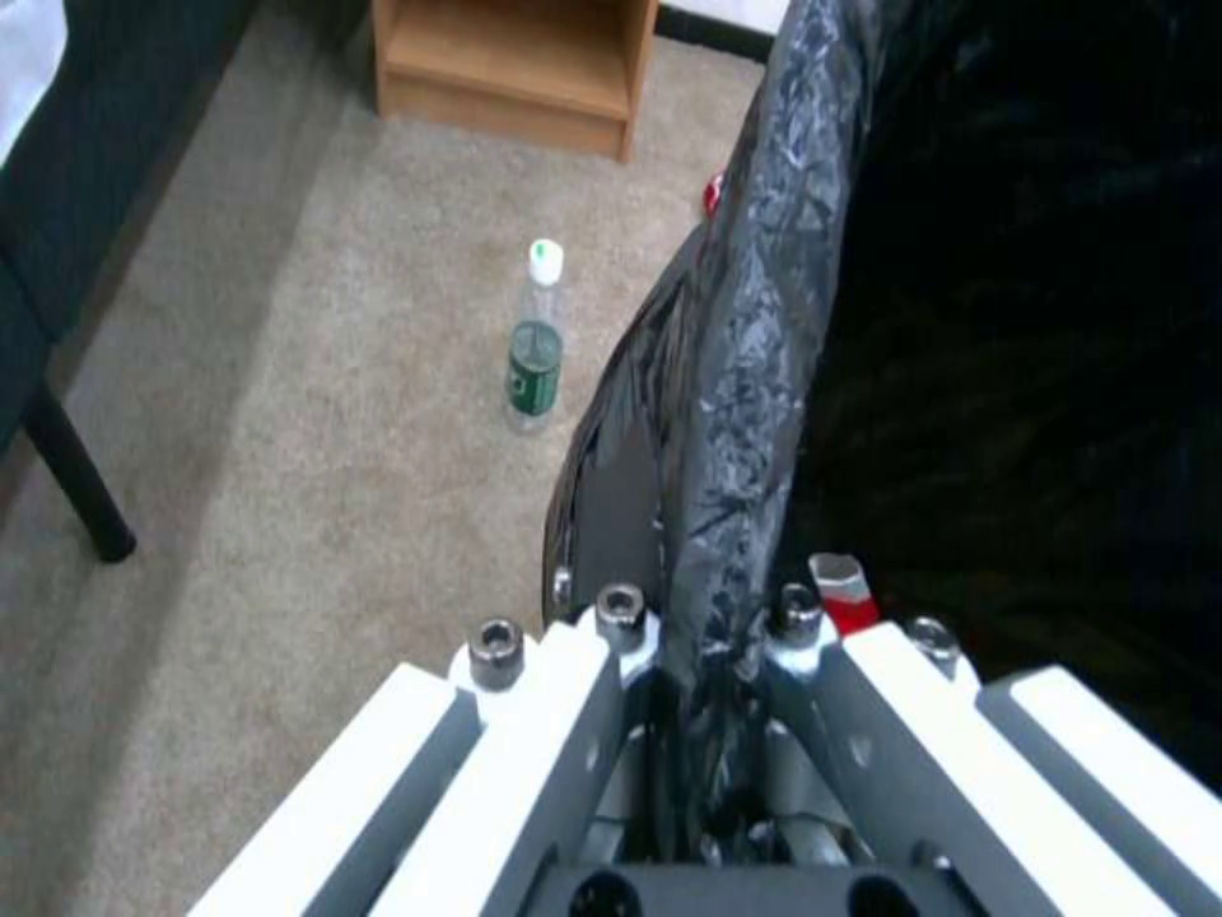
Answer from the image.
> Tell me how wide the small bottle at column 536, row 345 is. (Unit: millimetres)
The small bottle at column 536, row 345 is approximately 50 mm in width.
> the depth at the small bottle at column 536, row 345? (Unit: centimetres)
Relative to the camera, the small bottle at column 536, row 345 sits at a depth of 65.0 cm.
